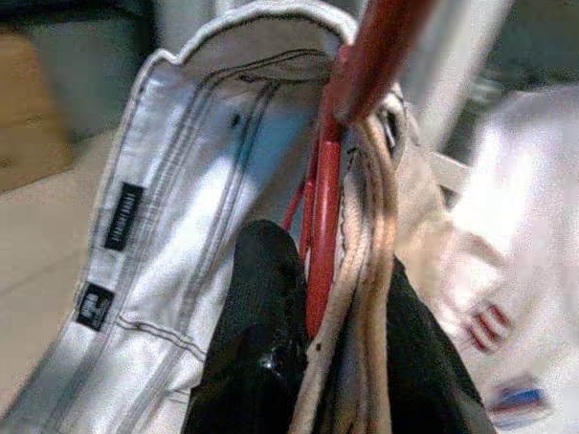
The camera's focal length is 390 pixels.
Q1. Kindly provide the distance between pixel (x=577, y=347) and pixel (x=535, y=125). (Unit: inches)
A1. 6.4

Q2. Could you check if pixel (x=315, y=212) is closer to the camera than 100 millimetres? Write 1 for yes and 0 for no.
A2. 1

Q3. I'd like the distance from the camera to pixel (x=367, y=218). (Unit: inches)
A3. 2.6

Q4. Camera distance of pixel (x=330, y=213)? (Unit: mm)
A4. 71

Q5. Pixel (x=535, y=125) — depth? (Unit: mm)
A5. 297

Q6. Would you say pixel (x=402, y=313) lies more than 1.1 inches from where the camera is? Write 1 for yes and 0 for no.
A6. 1

